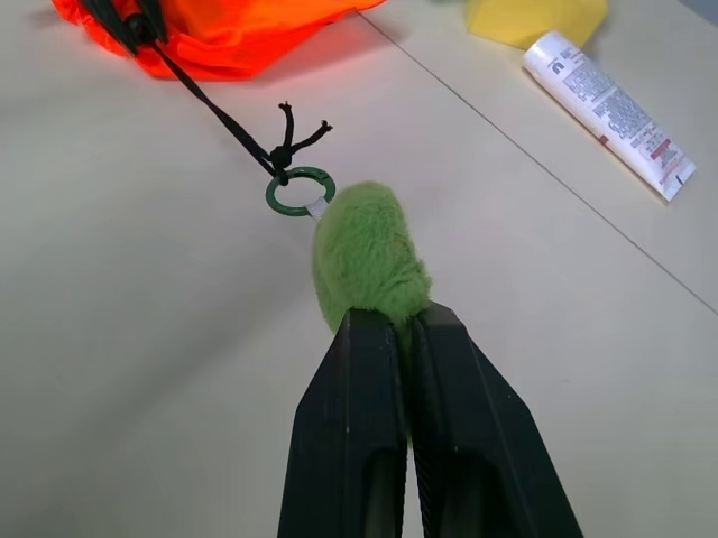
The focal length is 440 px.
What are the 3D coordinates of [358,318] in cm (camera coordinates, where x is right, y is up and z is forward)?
(0.1, -1.0, 8.5)

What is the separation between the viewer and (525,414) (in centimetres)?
6.5

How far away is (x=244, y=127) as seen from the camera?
246mm

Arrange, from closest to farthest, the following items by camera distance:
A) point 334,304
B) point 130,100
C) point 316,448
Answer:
point 316,448 → point 334,304 → point 130,100

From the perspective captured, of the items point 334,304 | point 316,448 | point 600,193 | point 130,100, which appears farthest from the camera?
point 600,193

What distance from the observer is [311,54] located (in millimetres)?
292

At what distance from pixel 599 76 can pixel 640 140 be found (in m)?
0.06

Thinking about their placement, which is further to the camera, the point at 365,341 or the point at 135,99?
the point at 135,99

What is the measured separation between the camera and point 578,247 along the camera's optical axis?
27.9cm

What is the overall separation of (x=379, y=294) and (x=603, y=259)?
24.8cm

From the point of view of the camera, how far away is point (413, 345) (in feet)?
0.26

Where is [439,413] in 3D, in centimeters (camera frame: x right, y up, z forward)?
(1.2, -2.1, 6.3)

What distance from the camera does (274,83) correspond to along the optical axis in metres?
0.27

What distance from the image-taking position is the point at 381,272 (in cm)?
8.4

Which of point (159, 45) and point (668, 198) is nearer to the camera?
point (159, 45)

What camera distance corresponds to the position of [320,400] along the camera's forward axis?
0.07 meters

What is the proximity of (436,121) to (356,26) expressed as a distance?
9.8cm

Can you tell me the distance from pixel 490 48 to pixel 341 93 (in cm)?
15.4

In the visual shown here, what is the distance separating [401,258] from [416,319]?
0.040ft

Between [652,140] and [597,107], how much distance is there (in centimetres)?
4.8

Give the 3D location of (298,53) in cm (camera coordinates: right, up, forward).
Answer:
(-3.6, 14.1, 28.8)

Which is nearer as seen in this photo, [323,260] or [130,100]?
[323,260]

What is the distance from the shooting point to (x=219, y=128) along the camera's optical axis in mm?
241
